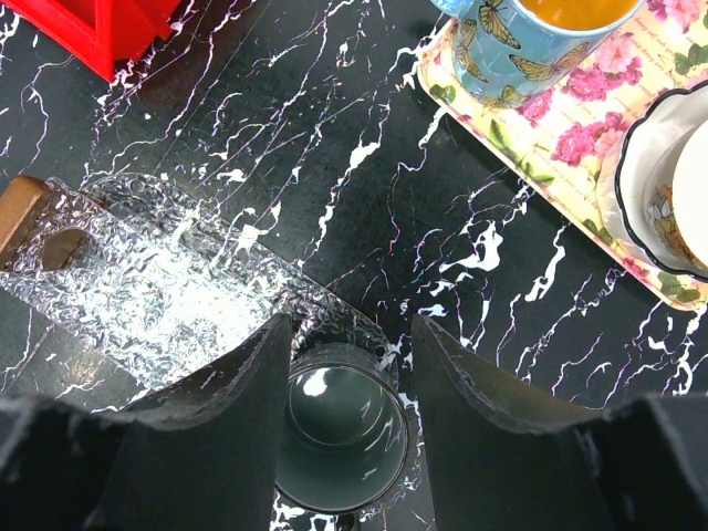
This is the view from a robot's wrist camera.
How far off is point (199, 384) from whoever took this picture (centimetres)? 8.7 cm
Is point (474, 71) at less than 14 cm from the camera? no
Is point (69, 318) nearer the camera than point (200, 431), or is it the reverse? point (200, 431)
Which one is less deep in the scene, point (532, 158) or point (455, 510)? point (455, 510)
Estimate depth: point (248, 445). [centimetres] 8.9 cm
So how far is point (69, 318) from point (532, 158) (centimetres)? 34.8 cm
